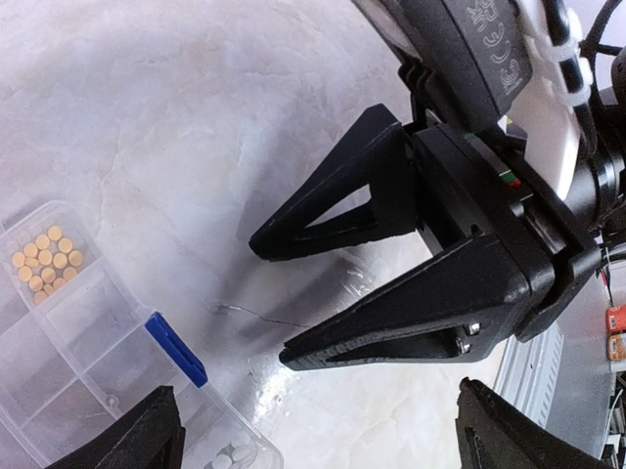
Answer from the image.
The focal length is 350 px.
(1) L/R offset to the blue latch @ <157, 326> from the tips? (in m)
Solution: left: 0.049 metres
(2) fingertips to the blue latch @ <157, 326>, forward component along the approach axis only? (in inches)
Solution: 0.4 inches
